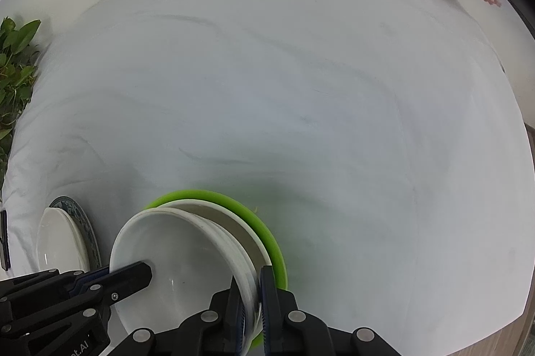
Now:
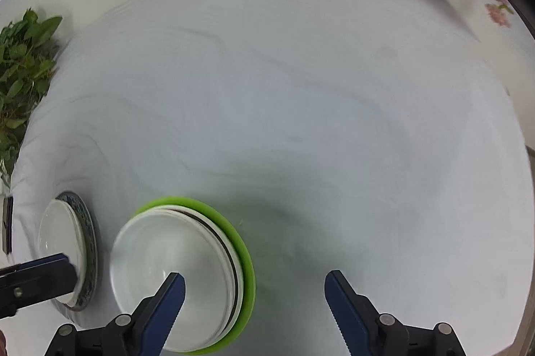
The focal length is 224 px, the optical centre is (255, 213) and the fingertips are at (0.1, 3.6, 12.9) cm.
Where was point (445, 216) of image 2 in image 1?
[453, 191]
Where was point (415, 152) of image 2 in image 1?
[422, 130]
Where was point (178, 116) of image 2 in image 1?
[177, 105]
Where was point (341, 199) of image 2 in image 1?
[355, 180]
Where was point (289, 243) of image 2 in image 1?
[308, 227]
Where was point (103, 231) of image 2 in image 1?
[105, 235]
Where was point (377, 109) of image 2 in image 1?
[383, 87]
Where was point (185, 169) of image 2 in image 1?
[191, 160]
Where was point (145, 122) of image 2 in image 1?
[142, 115]
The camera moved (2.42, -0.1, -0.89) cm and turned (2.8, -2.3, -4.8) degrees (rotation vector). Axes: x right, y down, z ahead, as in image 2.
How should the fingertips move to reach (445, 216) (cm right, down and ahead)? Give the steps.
Same point in image 1: (453, 191)
Lens distortion: too large to triangulate
Estimated depth ≈ 17.0 cm
Right of the camera ≈ 19.7 cm
Down from the camera ≈ 0.4 cm
Offset = (right, down, depth) - fingertips = (19.7, 0.4, 17.0) - (0.1, 3.6, 12.9) = (19.6, -3.2, 4.1) cm
Between the fingers? no
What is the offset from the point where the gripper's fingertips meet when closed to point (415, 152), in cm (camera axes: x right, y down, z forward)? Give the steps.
Same point in image 1: (422, 130)
Lens distortion: too large to triangulate
Estimated depth ≈ 18.6 cm
Right of the camera ≈ 16.9 cm
Down from the camera ≈ -6.4 cm
Offset = (right, down, depth) - fingertips = (16.9, -6.4, 18.6) - (0.1, 3.6, 12.9) = (16.8, -10.0, 5.7) cm
Between the fingers? no
